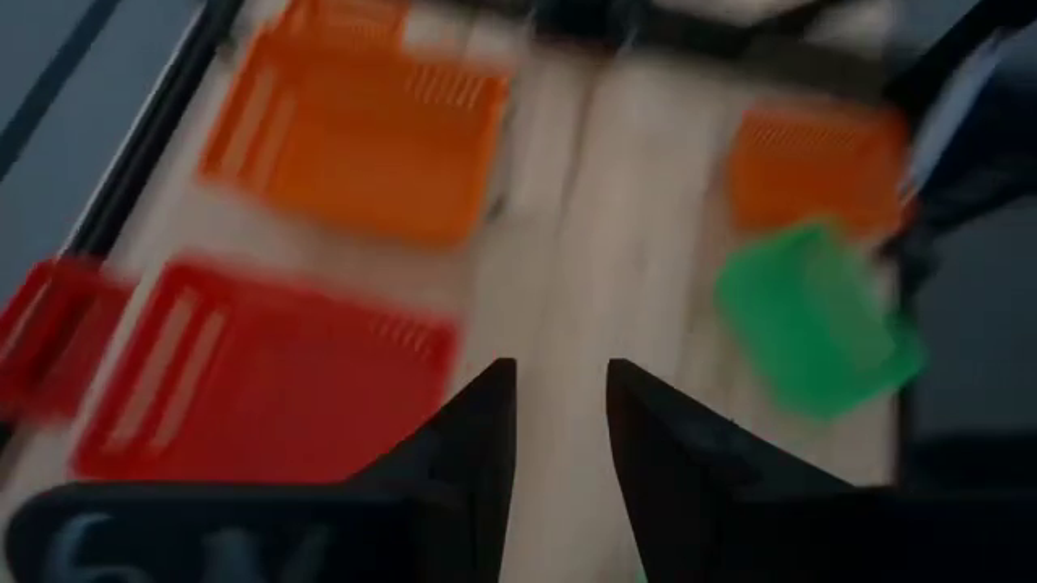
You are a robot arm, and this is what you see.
Operator: Quick one: is the green basket at <833, 353> under 10 in wide?
Robot: Yes
Operator: Ranking the orange basket at <354, 136> and the green basket at <833, 353> by distance from the camera, which comes out farther? Tell me briefly.
Robot: I'd go with the green basket.
Operator: Checking: how far is the green basket at <833, 353> from the orange basket at <354, 136>? Measure in inches. Tell me briefly.
Robot: Estimated: 18.0 in.
